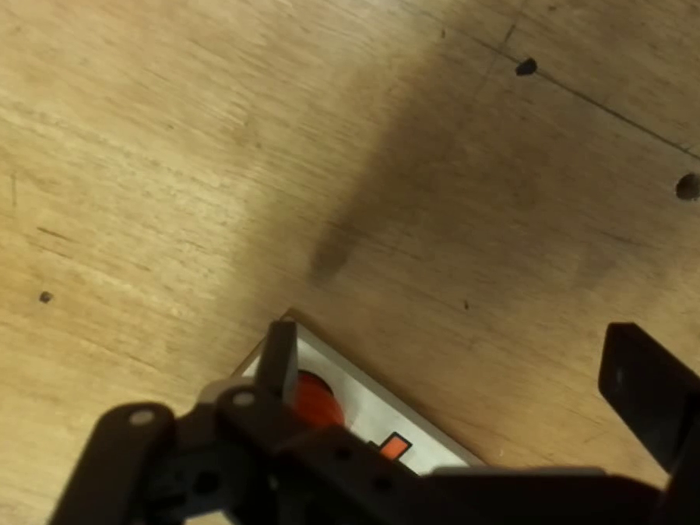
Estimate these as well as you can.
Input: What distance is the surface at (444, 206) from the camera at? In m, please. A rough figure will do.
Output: Roughly 0.19m.
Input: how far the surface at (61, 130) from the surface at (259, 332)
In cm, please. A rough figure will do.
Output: Around 9cm.
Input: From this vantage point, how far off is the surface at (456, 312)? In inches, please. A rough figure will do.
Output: Depth: 8in.
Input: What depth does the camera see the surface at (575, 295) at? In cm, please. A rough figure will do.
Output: The camera is 20cm from the surface at (575, 295).
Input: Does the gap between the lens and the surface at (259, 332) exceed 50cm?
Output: No
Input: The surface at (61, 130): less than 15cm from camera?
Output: No
